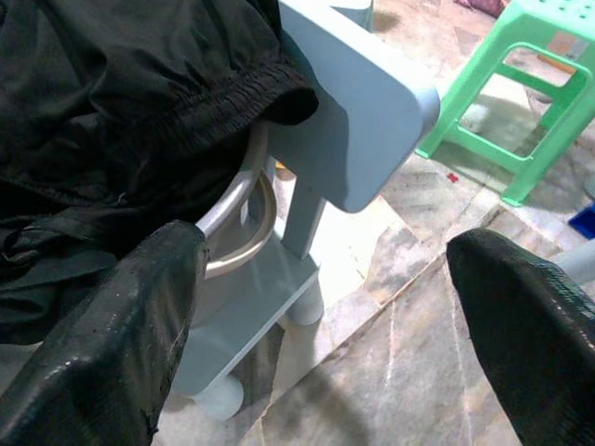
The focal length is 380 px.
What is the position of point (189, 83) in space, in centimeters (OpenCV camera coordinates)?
(-7.4, -9.3, 25.2)

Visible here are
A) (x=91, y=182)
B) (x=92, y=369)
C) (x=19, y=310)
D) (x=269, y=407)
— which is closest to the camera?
(x=92, y=369)

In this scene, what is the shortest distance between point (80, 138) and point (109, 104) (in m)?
0.04

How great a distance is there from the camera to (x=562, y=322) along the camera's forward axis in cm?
6.2

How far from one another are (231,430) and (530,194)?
0.92m

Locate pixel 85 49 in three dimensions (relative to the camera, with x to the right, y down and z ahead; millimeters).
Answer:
(-145, -116, 253)

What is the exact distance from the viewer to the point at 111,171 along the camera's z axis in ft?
0.88

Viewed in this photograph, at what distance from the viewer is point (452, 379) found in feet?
2.55

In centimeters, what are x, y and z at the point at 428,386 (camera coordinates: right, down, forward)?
(26.5, 34.1, 76.8)

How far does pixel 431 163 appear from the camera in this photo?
3.362 feet

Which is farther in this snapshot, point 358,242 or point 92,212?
point 358,242

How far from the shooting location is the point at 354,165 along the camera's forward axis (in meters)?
0.37

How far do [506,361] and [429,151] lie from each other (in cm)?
101.2

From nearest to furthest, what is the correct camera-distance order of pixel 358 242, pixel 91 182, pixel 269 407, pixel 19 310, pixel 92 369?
1. pixel 92 369
2. pixel 19 310
3. pixel 91 182
4. pixel 269 407
5. pixel 358 242

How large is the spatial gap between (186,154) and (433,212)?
32.23 inches

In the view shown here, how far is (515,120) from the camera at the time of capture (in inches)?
44.19

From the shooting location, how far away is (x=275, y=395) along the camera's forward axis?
752 millimetres

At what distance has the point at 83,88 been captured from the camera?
0.26 meters

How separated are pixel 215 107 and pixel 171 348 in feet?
0.69

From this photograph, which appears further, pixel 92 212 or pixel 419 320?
pixel 419 320

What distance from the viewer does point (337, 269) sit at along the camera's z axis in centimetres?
87.9

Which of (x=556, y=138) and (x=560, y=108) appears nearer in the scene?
(x=556, y=138)

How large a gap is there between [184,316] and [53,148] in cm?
24.6
